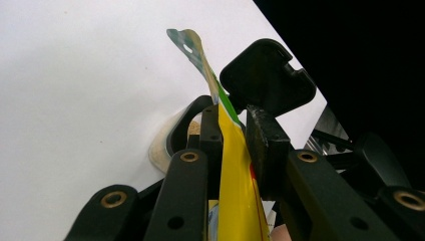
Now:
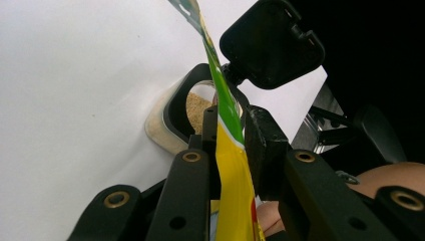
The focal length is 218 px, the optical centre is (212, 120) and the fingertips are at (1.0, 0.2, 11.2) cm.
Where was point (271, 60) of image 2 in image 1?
[267, 93]
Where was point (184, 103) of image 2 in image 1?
[186, 133]
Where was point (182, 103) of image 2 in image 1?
[184, 133]
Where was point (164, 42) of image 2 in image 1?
[169, 74]
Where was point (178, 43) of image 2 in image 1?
[182, 76]
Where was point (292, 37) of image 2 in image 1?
[285, 74]
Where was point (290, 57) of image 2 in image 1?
[284, 91]
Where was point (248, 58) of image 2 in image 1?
[246, 90]
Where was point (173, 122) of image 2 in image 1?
[175, 150]
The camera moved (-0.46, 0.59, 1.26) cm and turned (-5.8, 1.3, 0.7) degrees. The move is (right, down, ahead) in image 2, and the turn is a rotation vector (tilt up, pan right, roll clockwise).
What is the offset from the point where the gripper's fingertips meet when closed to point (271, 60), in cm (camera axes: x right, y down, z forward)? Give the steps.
Match in image 1: (267, 93)
Lens distortion: small
Without the rotation = (267, 93) rotated by (5.8, -1.3, -0.7) degrees = (262, 70)
Disparity in y = 70 - 60 = 10 px
Pixels from centre = 70 - 120 = -50 px
Depth = (focal length * move down - pixels from centre * move ahead) / disparity = (218 * 0.59 - (-50) * 1.26) / 10 = (128.62 - (-63)) / 10 = 191.62 / 10 = 19.2 cm
Right of the camera = (x - centre x) * depth / focal length = (271 - 212) * 19.2 / 218 = 5.2 cm
Down from the camera = (y - centre y) * depth / focal length = (60 - 120) * 19.2 / 218 = -5.3 cm
Offset = (right, down, depth) - fingertips = (5.2, -5.3, 19.2) - (1.0, 0.2, 11.2) = (4.2, -5.5, 8.0) cm
Is that point where the fingertips would close? no
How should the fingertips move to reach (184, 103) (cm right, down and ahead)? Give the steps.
Match in image 1: (186, 133)
Lens distortion: small
Without the rotation = (186, 133) rotated by (5.8, -1.3, -0.7) degrees = (181, 111)
Disparity in y = 111 - 103 = 8 px, too small to triangulate
Depth by eye ≈ 18.7 cm
Right of the camera = (x - centre x) * depth / focal length = (184 - 212) * 18.7 / 218 = -2.4 cm
Down from the camera = (y - centre y) * depth / focal length = (103 - 120) * 18.7 / 218 = -1.5 cm
Offset = (right, down, depth) - fingertips = (-2.4, -1.5, 18.7) - (1.0, 0.2, 11.2) = (-3.4, -1.7, 7.5) cm
Is that point where the fingertips would close? no
